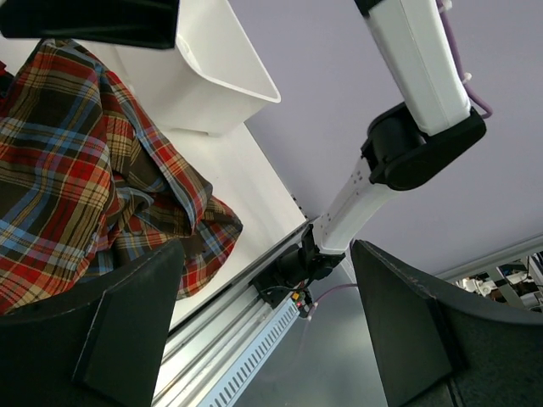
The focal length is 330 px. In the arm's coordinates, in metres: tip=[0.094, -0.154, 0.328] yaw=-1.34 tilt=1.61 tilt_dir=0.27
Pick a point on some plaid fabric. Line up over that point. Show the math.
Plaid fabric: at (98, 190)
Where the gripper would land: (27, 389)
Gap right in the image ≈ -0.046 m, after correcting for the viewing angle (in raw pixels, the point is right of the landing spot)
Gap up in the image ≈ 0.153 m
Image right, in the arm's axes = (cos(yaw), sin(yaw)) = (cos(-1.34), sin(-1.34)) = (0.229, -0.973)
Image up, in the arm's axes = (-sin(yaw), cos(yaw)) = (0.973, 0.229)
Move = gap right · image right + gap up · image up = -0.046 · (0.229, -0.973) + 0.153 · (0.973, 0.229) = (0.138, 0.080) m
Target = tip + move = (0.094, -0.154) + (0.138, 0.080) = (0.232, -0.074) m
Length of the move = √(0.138² + 0.080²) = 0.160 m
Already lined up (within 0.02 m)? 0.160 ≥ 0.02, so no
